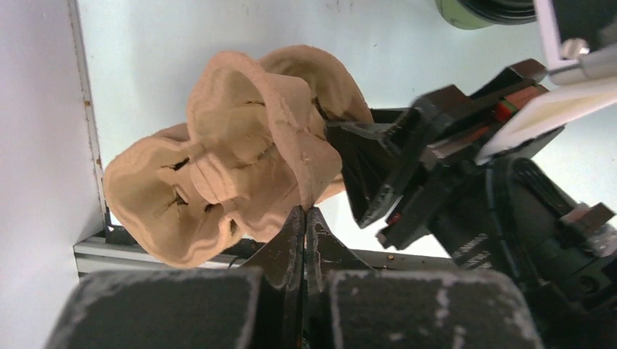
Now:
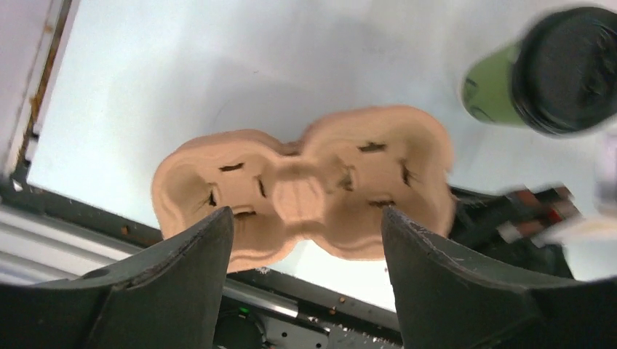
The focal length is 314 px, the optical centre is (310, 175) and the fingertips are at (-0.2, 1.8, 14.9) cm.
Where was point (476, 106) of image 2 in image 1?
[453, 18]
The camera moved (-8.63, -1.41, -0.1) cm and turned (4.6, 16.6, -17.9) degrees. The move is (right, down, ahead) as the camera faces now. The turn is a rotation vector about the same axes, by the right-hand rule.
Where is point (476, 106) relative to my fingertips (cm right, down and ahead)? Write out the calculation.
In image 1: (453, 18)
Lens distortion: small
With the camera's turn undone = (453, 18) rotated by (-4.6, -16.6, 17.9) degrees = (384, 93)
Shift in x = 384 − 476 = -92 px
Pixels from centre = 384 − 310 = 74 px
Depth = (focal length × move right − pixels from centre × move ahead) ÷ shift = (314 × (-8.63) − 74 × (-0.1)) ÷ (-92) = (-2709.82 − (-7.4)) ÷ (-92) = -2702.42 ÷ (-92) = 29.4 cm
Right of the camera ≈ 15.8 cm
Down from the camera ≈ -6.5 cm
From the fingertips = (right, down, depth) − fingertips = (15.8, -6.5, 29.4) − (-0.2, 1.8, 14.9) = (16.0, -8.3, 14.5) cm
Would the fingertips close on that exact spot? no
